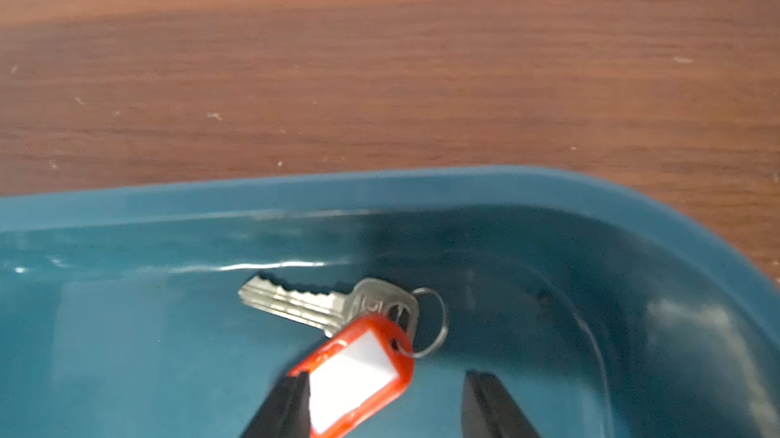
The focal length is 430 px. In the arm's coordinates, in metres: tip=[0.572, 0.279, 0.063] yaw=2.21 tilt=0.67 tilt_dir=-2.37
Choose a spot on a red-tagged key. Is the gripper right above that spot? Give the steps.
Red-tagged key: pixel (359, 368)
Where the gripper would land: (376, 372)
Error right in the image ~ -0.005 m
Error up in the image ~ 0.000 m
Image right, in the arm's axes = (cos(yaw), sin(yaw)) = (cos(2.21), sin(2.21)) = (-0.597, 0.803)
Image up, in the arm's axes = (-sin(yaw), cos(yaw)) = (-0.803, -0.597)
Move = error right * image right + error up * image up = -0.005 * (-0.597, 0.803) + 0.000 * (-0.803, -0.597) = (0.003, -0.004) m
Target = tip + move = (0.572, 0.279) + (0.003, -0.004) = (0.575, 0.275) m
Distance to move = sqrt(0.003**2 + (-0.004)**2) = 0.005 m
Lined up (within 0.02 m)? 0.005 < 0.02, so yes
